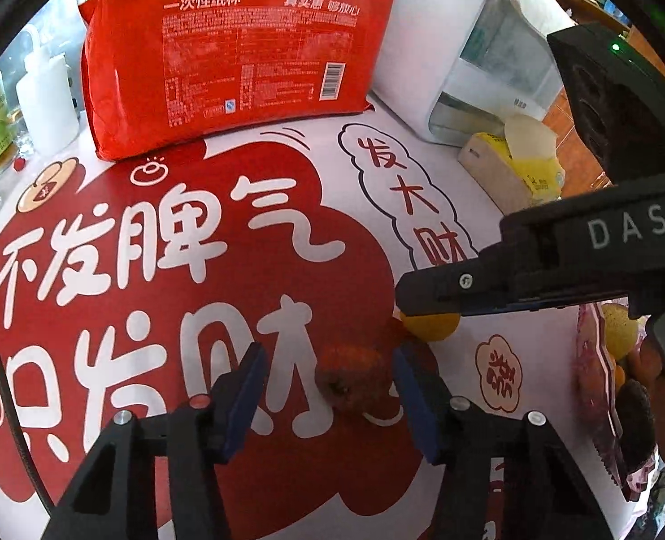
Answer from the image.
Q1. Depth order question: does the reddish-brown fruit @ (350, 379) come after the printed tablecloth @ (104, 254) going away from the camera?
A: No
B: Yes
A1. A: No

Q2. Give me the depth of the white appliance @ (462, 66).
A: 340 mm
B: 188 mm
A2. B: 188 mm

Q3. So which is further, pixel (329, 62) or pixel (160, 332)?
A: pixel (160, 332)
B: pixel (329, 62)
A3. B: pixel (329, 62)

Q4. What's the depth of pixel (316, 440) in this frame?
A: 54 mm
B: 111 mm
C: 226 mm
A4. B: 111 mm

Q5. Estimate how far from the lens pixel (331, 435) is.
A: 271 mm
B: 176 mm
C: 114 mm
A5. C: 114 mm

Q6. Is the distance from the camera to pixel (423, 210) smaller than the distance from the camera to pixel (476, 192)?
A: No
B: Yes
A6. B: Yes

Q7. Distance of pixel (318, 108) from the lens?
A: 78 mm
B: 137 mm
C: 240 mm
D: 44 mm
A7. C: 240 mm

Q8. what's the real distance the white appliance @ (462, 66) to the printed tablecloth @ (104, 254)
A: 1559 mm
B: 152 mm
C: 718 mm
D: 330 mm
A8. D: 330 mm

